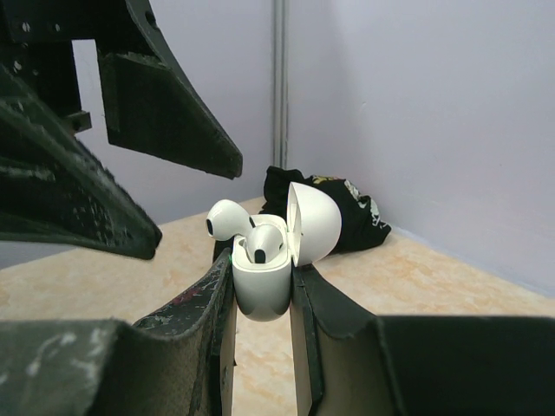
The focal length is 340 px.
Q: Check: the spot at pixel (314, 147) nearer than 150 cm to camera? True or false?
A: True.
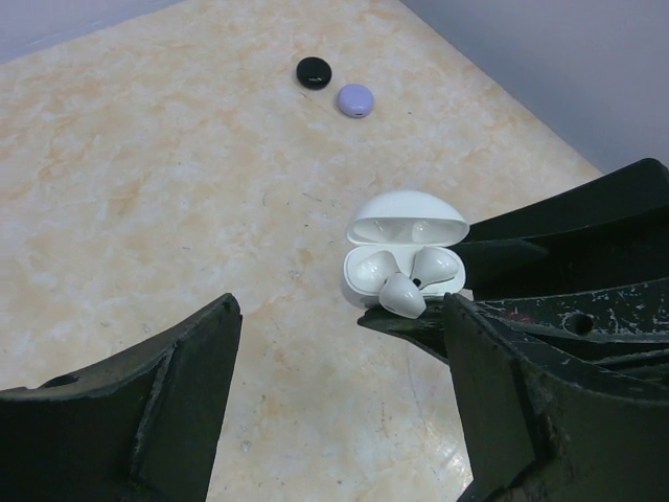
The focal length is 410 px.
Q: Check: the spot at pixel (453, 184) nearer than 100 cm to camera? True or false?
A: True.
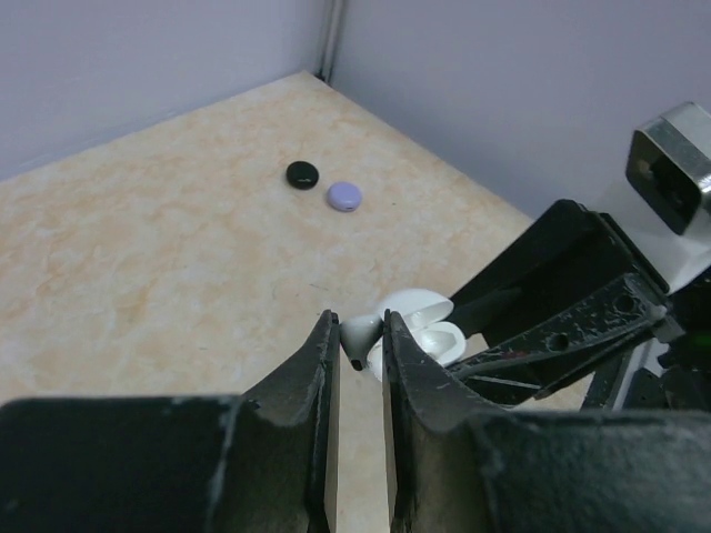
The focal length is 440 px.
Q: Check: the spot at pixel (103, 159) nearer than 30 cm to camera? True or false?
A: False.
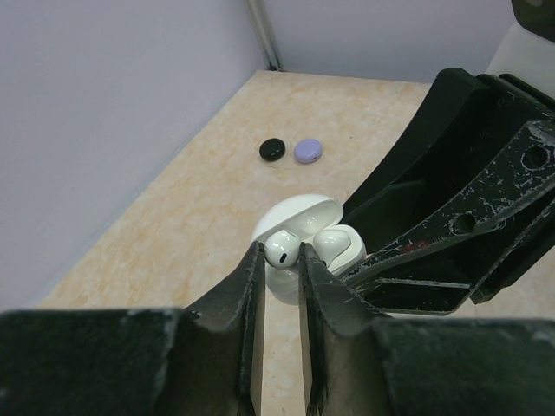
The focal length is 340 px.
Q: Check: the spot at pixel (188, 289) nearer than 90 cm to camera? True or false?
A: True.
